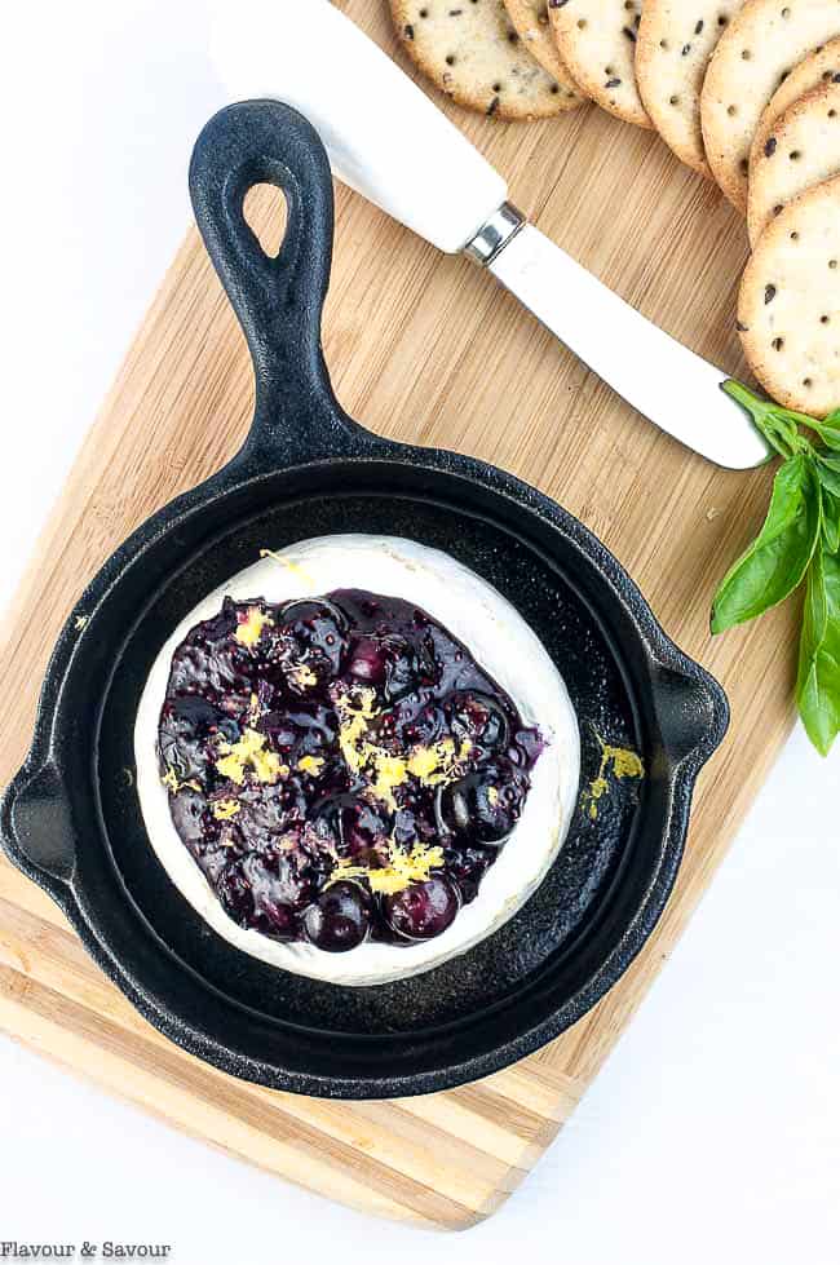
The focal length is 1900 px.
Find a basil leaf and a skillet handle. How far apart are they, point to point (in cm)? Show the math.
Basil leaf: pixel (774, 548), depth ≈ 52.4 cm
Skillet handle: pixel (281, 278), depth ≈ 47.4 cm
Offset in the image plane ≈ 14.7 cm
Depth offset = 52.4 − 47.4 = 5.0 cm
Distance = √(offset in the image plane² + depth offset²) = √(14.7² + 5.0²) = 15.5 cm
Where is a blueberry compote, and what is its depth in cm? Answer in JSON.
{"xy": [339, 768], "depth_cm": 45.4}
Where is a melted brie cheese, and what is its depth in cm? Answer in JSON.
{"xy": [487, 650], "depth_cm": 48.3}
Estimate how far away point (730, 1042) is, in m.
0.641
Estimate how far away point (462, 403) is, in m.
0.550
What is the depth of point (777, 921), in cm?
63.8
